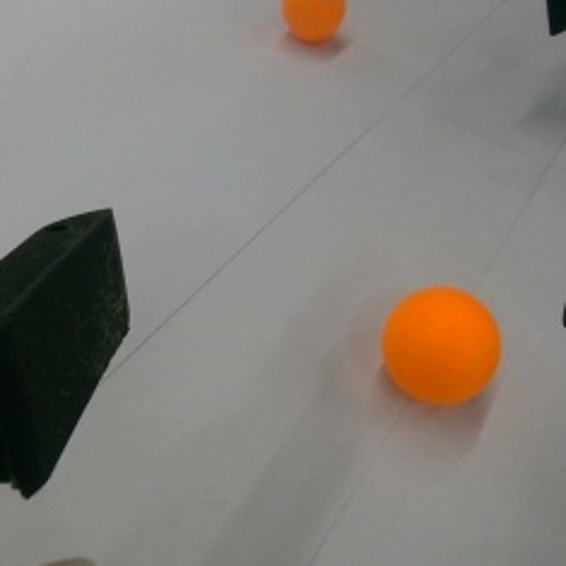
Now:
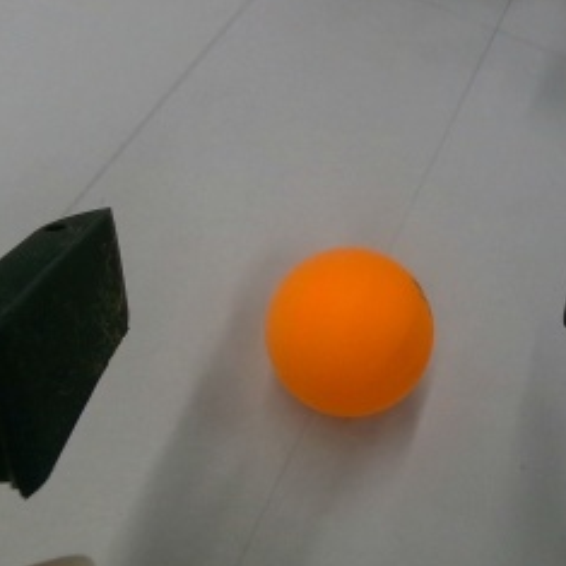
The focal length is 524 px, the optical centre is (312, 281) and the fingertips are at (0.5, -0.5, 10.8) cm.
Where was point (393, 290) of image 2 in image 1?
[472, 316]
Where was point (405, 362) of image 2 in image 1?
[479, 367]
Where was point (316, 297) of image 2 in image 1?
[422, 313]
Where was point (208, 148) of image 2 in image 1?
[334, 225]
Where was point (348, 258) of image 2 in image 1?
[443, 293]
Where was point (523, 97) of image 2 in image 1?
out of view
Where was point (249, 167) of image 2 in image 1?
[364, 239]
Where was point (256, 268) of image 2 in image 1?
[366, 307]
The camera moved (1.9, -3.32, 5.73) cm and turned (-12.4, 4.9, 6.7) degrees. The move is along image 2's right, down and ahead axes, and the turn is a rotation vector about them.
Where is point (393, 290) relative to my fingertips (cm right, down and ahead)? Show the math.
In image 1: (472, 316)
Lens distortion: small
Corrected for the turn = (472, 316) rotated by (12.4, -4.9, -6.7) degrees = (422, 186)
Shift in y = 186 − 290 = -104 px
Pixels from centre = 186 − 281 = -95 px
Depth = (focal length × move down − pixels from centre × move ahead) / shift = (524 × (-3.32) − (-95) × 5.73) / (-104) = (-1739.68 − (-544.35)) / (-104) = -1195.33 / (-104) = 11.5 cm
Right of the camera = (x − centre x) × depth / focal length = (393 − 312) × 11.5 / 524 = 1.8 cm
Down from the camera = (y − centre y) × depth / focal length = (290 − 281) × 11.5 / 524 = 0.2 cm
Offset = (right, down, depth) − fingertips = (1.8, 0.2, 11.5) − (0.5, -0.5, 10.8) = (1.3, 0.7, 0.7) cm
Would closing now pinch that exact spot? maybe
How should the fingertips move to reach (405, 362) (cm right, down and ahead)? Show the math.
In image 1: (479, 367)
Lens distortion: small
Corrected for the turn = (479, 367) rotated by (12.4, -4.9, -6.7) degrees = (432, 235)
Shift in y = 235 − 362 = -127 px
Pixels from centre = 235 − 281 = -46 px
Depth = (focal length × move down − pixels from centre × move ahead) / shift = (524 × (-3.32) − (-46) × 5.73) / (-127) = (-1739.68 − (-263.58)) / (-127) = -1476.1 / (-127) = 11.6 cm
Right of the camera = (x − centre x) × depth / focal length = (405 − 312) × 11.6 / 524 = 2.1 cm
Down from the camera = (y − centre y) × depth / focal length = (362 − 281) × 11.6 / 524 = 1.8 cm
Offset = (right, down, depth) − fingertips = (2.1, 1.8, 11.6) − (0.5, -0.5, 10.8) = (1.6, 2.3, 0.8) cm
Would closing now pinch that exact spot? no
